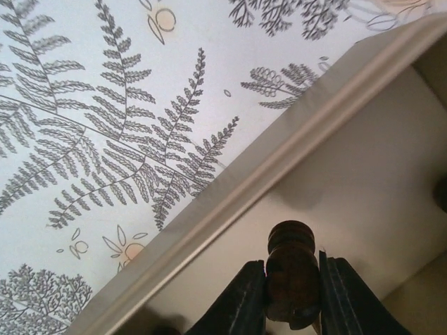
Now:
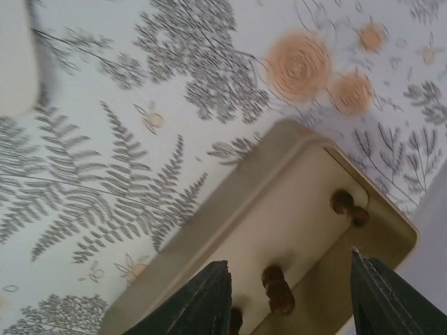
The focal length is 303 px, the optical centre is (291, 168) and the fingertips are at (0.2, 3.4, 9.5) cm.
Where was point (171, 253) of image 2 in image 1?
[176, 232]
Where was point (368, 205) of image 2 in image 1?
out of view
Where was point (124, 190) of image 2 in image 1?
[117, 129]
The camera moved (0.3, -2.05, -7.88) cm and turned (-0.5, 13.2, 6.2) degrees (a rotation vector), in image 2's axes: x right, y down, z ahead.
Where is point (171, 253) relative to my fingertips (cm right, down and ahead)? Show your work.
In image 1: (176, 232)
Lens distortion: small
With the camera's turn undone = (176, 232) rotated by (0.5, -13.2, -6.2) degrees = (96, 255)
Disparity in x = 96 - 171 = -75 px
Pixels from centre = 96 - 291 = -195 px
Depth = (focal length × move right - pixels from centre × move ahead) / disparity = (303 × 0.3 - (-195) × (-7.88)) / (-75) = (90.9 - 1536.6) / (-75) = -1445.7 / (-75) = 19.3 cm
Right of the camera = (x - centre x) × depth / focal length = (171 - 291) × 19.3 / 303 = -7.6 cm
Down from the camera = (y - centre y) × depth / focal length = (253 - 168) × 19.3 / 303 = 5.4 cm
Offset = (right, down, depth) - fingertips = (-7.6, 5.4, 19.3) - (0.2, 3.4, 9.5) = (-7.8, 2.0, 9.8) cm
Between the fingers? no
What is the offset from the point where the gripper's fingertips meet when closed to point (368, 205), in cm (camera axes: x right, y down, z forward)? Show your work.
In image 1: out of view, so can't triangulate
Depth ≈ 22.8 cm
Right of the camera = (x - centre x) × depth / focal length = (368 - 291) × 22.8 / 303 = 5.8 cm
Down from the camera = (y - centre y) × depth / focal length = (205 - 168) × 22.8 / 303 = 2.8 cm
Offset = (right, down, depth) - fingertips = (5.8, 2.8, 22.8) - (0.2, 3.4, 9.5) = (5.6, -0.6, 13.3) cm
Between the fingers? no
